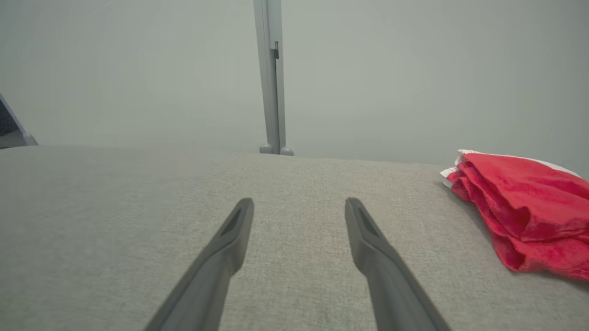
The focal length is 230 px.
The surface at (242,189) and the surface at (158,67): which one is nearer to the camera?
surface at (242,189)
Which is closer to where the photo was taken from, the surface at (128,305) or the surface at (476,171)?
surface at (128,305)
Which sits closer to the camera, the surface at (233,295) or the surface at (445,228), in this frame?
surface at (233,295)
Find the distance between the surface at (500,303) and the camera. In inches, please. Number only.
6.1
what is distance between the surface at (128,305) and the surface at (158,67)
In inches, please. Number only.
25.5
